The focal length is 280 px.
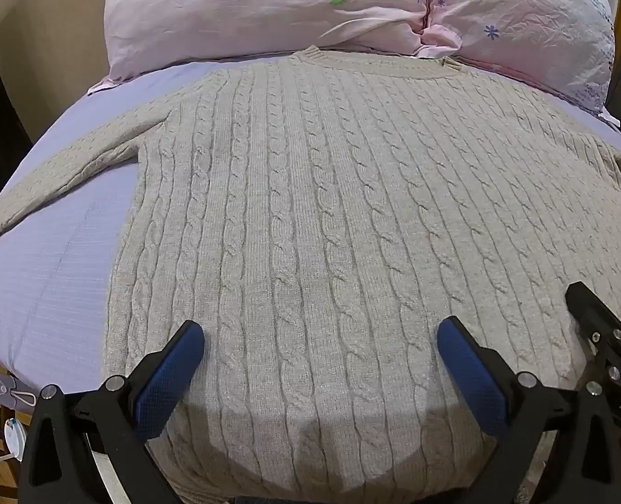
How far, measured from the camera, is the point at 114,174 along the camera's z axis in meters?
0.181

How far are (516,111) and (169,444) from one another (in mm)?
391

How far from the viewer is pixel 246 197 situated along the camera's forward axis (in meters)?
0.153

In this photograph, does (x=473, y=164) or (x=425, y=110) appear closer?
(x=473, y=164)

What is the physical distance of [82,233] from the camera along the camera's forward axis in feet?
0.485

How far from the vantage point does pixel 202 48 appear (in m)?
0.302

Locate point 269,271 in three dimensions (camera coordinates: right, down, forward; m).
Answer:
(-0.019, 0.009, 0.126)

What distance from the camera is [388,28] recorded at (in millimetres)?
285

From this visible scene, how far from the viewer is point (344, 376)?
0.100 metres

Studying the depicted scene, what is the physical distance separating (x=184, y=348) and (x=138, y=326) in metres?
0.039

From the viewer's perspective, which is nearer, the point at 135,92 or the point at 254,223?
the point at 254,223

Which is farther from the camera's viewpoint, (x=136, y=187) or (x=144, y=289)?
(x=136, y=187)

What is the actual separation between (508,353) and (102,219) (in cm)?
24.9

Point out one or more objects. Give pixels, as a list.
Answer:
- lavender bed sheet [49, 275]
- beige cable-knit sweater [322, 219]

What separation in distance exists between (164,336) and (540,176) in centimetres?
27.1

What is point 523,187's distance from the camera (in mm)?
153

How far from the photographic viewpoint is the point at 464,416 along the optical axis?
0.085 m

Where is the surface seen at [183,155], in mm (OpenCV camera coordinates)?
(-90, -68, 175)
